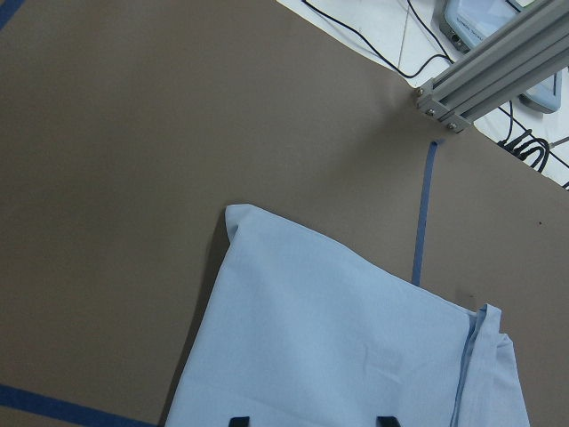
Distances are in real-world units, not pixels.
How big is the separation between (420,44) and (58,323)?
0.685m

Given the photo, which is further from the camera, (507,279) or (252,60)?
(507,279)

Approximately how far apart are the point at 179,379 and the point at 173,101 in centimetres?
21.2

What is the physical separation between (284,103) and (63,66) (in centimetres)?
18.4

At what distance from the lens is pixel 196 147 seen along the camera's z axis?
333mm

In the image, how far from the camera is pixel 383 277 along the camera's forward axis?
14.93 inches

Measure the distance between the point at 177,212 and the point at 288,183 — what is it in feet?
0.336

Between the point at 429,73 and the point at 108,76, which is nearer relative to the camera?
the point at 108,76

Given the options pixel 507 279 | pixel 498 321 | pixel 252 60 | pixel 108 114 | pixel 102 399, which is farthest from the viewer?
pixel 507 279

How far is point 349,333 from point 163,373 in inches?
6.03

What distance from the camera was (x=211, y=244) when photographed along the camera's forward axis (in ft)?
1.030

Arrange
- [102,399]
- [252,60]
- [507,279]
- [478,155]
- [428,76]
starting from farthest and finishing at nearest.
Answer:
[428,76]
[478,155]
[507,279]
[252,60]
[102,399]

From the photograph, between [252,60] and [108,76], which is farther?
[252,60]

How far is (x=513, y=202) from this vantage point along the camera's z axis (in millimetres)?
507

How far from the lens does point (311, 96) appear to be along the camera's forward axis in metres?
0.407

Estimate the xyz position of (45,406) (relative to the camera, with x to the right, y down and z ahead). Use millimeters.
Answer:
(-138, 111, 238)

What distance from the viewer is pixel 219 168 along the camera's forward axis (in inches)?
13.26

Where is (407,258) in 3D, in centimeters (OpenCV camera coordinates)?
(11.9, 4.1, 40.0)

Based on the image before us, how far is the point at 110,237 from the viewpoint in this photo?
0.283 metres

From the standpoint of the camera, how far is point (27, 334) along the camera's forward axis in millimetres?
245

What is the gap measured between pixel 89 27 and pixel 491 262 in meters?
0.448

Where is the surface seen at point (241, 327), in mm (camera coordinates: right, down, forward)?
(-32, 82, 304)

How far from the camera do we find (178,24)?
361mm
